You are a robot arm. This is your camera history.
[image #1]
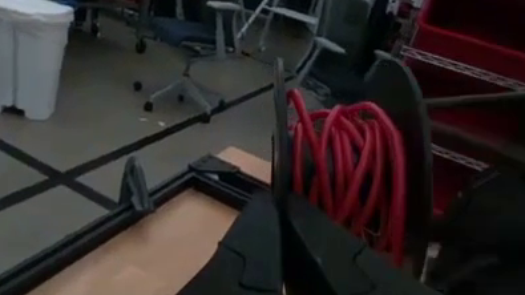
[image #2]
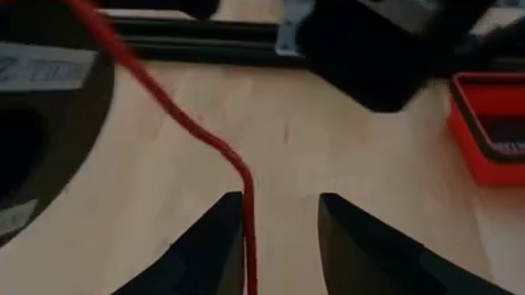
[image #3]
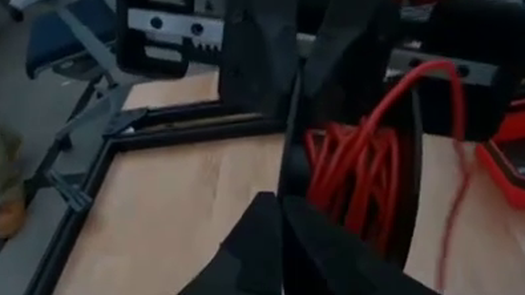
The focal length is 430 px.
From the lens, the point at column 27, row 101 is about 2.45 m away.
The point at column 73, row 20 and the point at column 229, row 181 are 1.33 m apart.
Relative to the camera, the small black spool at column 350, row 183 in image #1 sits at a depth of 0.12 m.
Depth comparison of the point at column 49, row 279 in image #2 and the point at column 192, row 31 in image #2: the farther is the point at column 192, row 31 in image #2.
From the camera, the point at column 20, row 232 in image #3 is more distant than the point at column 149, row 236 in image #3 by 1.16 m.
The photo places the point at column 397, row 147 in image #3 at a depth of 0.12 m.
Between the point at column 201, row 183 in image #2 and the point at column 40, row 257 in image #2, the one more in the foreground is the point at column 40, row 257 in image #2.
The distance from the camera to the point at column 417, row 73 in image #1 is 1.71 m.
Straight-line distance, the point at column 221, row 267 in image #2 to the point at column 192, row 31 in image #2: 0.53 m.
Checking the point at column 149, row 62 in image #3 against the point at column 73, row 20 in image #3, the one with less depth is the point at column 149, row 62 in image #3.
